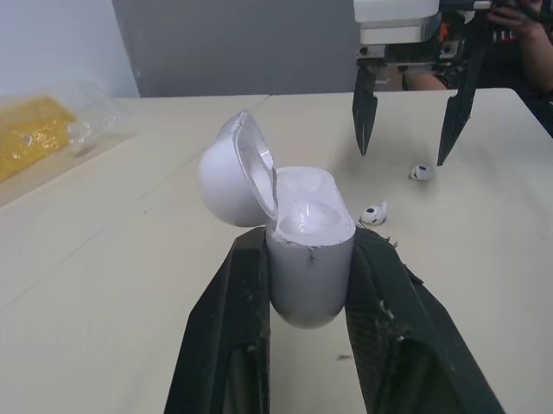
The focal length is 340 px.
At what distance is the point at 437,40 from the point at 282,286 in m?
0.216

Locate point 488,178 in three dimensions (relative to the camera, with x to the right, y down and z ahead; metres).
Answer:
(0.195, -0.026, 0.311)

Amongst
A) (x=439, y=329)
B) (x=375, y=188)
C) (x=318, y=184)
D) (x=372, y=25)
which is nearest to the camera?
(x=439, y=329)

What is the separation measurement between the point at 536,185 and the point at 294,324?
312mm

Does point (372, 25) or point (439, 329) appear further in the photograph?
point (372, 25)

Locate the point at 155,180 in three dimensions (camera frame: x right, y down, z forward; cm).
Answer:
(-14.4, -3.2, 39.8)

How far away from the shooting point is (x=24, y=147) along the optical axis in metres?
0.455

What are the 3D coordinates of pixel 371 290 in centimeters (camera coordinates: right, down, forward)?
(1.8, 1.6, 6.7)

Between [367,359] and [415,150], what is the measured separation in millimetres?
338

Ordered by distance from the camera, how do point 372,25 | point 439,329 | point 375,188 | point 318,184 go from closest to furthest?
1. point 439,329
2. point 318,184
3. point 372,25
4. point 375,188

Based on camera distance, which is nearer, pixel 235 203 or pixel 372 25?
pixel 235 203

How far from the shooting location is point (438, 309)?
0.064 meters

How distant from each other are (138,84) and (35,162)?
0.434 meters

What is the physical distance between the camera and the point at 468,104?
23.7 centimetres

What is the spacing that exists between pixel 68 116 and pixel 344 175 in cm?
44.1

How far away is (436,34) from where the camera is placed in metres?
0.218

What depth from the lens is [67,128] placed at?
50.9 cm

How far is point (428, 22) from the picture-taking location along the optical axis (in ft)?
0.639

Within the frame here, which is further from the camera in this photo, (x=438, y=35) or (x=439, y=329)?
(x=438, y=35)

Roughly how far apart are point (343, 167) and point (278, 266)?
11.18 inches

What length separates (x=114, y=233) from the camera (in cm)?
31.3

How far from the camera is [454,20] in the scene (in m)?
0.214

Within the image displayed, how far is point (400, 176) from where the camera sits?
1.074 feet
